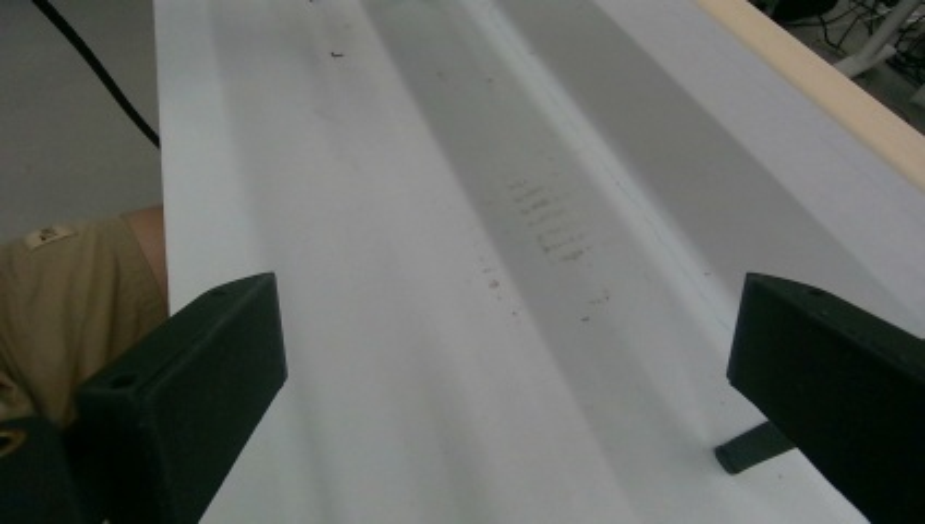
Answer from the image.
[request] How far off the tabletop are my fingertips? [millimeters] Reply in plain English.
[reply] The fingertips are 147 mm off the tabletop.
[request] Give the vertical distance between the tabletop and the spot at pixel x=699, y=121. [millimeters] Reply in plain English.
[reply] The spot at pixel x=699, y=121 is 0 mm above the tabletop.
